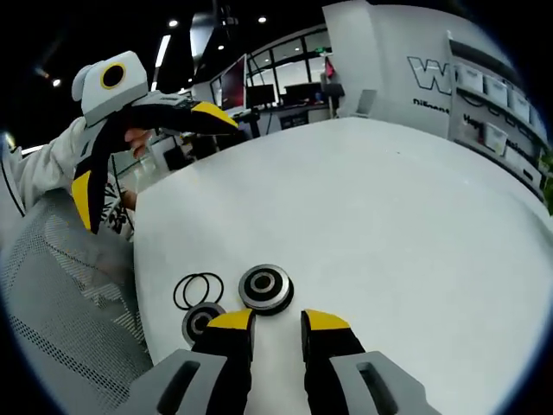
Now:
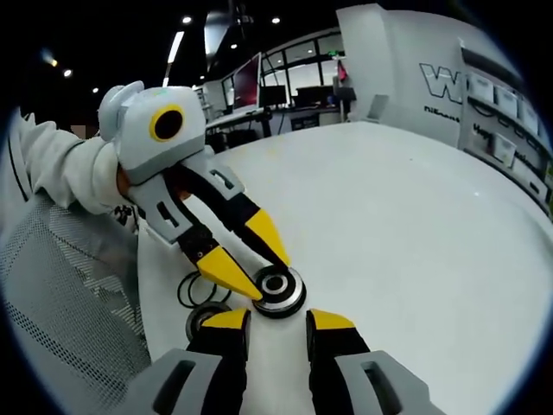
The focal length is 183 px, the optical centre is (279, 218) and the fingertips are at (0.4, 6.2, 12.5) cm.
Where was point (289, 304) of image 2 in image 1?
[276, 302]
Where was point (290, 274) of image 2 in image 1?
[277, 272]
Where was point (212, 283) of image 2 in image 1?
[205, 284]
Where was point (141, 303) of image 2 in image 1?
[139, 307]
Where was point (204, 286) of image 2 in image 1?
[198, 288]
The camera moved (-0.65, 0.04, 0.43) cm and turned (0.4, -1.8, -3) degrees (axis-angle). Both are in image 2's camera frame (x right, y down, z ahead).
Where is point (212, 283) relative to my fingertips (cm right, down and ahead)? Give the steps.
In image 1: (205, 284)
Lens distortion: small
With the camera's turn undone = (205, 284) rotated by (-0.4, 1.8, 3) degrees = (208, 281)
Disparity in x = 208 - 212 = -4 px, too small to triangulate
Estimated depth ≈ 16.0 cm
Right of the camera ≈ -6.4 cm
Down from the camera ≈ 6.2 cm
Offset = (right, down, depth) - fingertips = (-6.4, 6.2, 16.0) - (0.4, 6.2, 12.5) = (-6.8, 0.0, 3.5) cm
Between the fingers? no
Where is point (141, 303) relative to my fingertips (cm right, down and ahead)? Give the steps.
In image 1: (139, 307)
Lens distortion: too large to triangulate
Estimated depth ≈ 14.2 cm
Right of the camera ≈ -15.1 cm
Down from the camera ≈ 9.2 cm
Offset = (right, down, depth) - fingertips = (-15.1, 9.2, 14.2) - (0.4, 6.2, 12.5) = (-15.5, 3.0, 1.7) cm
Between the fingers? no
